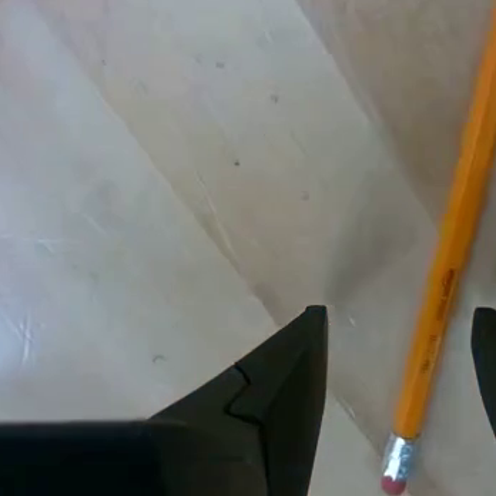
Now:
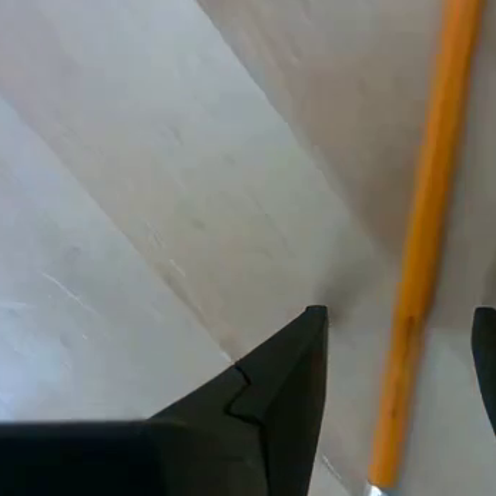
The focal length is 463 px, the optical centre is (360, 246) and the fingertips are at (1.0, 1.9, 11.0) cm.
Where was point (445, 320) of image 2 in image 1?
[481, 273]
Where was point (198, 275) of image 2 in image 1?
[235, 217]
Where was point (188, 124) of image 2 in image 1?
[235, 57]
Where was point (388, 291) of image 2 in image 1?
[426, 243]
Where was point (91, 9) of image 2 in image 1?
out of view
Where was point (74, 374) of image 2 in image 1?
[105, 316]
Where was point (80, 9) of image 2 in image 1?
out of view
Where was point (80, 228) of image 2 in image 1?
[115, 164]
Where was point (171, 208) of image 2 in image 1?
[211, 148]
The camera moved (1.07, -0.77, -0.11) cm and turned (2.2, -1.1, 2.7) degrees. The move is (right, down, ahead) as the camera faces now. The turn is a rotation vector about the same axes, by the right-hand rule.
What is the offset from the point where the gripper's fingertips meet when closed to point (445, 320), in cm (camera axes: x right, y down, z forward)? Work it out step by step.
Match in image 1: (481, 273)
Lens distortion: small
Without the rotation = (481, 273) rotated by (-2.2, 1.1, -2.7) degrees = (492, 285)
Parallax in x = 492 - 445 = 47 px
Pixels from centre = 492 - 360 = 132 px
Depth = (focal length × move right - pixels from centre × move ahead) / parallax = (463 × 1.07 - 132 × (-0.11)) / 47 = (495.41 - (-14.52)) / 47 = 509.93 / 47 = 10.8 cm
Right of the camera = (x - centre x) × depth / focal length = (445 - 360) × 10.8 / 463 = 2.0 cm
Down from the camera = (y - centre y) × depth / focal length = (320 - 246) × 10.8 / 463 = 1.7 cm
Offset = (right, down, depth) - fingertips = (2.0, 1.7, 10.8) - (1.0, 1.9, 11.0) = (1.0, -0.2, -0.2) cm
Would the fingertips close on that exact spot? yes
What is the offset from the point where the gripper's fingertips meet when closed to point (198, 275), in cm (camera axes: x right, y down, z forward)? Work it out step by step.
Match in image 1: (235, 217)
Lens distortion: small
Without the rotation = (235, 217) rotated by (-2.2, 1.1, -2.7) degrees = (244, 241)
Parallax in x = 244 - 198 = 46 px
Pixels from centre = 244 - 360 = -116 px
Depth = (focal length × move right - pixels from centre × move ahead) / parallax = (463 × 1.07 - (-116) × (-0.11)) / 46 = (495.41 - 12.76) / 46 = 482.65 / 46 = 10.5 cm
Right of the camera = (x - centre x) × depth / focal length = (198 - 360) × 10.5 / 463 = -3.7 cm
Down from the camera = (y - centre y) × depth / focal length = (275 - 246) × 10.5 / 463 = 0.7 cm
Offset = (right, down, depth) - fingertips = (-3.7, 0.7, 10.5) - (1.0, 1.9, 11.0) = (-4.7, -1.2, -0.5) cm
Would the fingertips close on that exact spot? maybe
